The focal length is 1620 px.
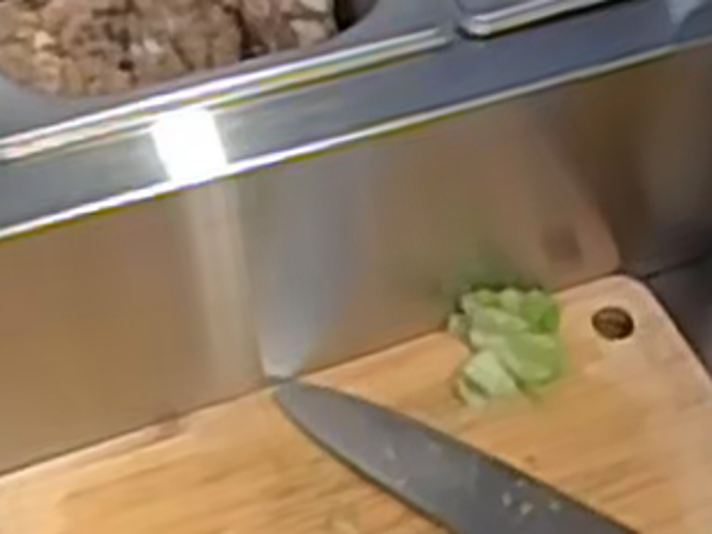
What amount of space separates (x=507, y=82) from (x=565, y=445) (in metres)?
0.145

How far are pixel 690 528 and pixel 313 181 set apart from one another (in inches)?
8.70

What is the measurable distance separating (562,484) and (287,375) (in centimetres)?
12.1

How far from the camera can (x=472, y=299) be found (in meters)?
0.667

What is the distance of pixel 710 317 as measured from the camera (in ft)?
2.336

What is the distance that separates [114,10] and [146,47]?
1.07 inches

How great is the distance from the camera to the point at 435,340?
0.664m

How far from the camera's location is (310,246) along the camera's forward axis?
70.9cm

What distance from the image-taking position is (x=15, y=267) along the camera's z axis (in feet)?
2.256

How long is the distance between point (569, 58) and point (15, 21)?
22.7cm

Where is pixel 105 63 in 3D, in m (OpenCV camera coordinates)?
(-0.101, -0.082, 0.666)

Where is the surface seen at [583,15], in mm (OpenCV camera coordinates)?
(87, -96, 612)

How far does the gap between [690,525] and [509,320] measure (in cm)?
11.1

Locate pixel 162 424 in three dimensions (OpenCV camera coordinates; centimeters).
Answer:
(-7.6, 6.2, 64.7)

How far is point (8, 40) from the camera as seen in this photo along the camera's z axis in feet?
2.174

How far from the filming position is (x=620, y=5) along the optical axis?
615mm

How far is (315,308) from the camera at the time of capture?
70.5cm

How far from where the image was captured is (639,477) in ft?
2.041
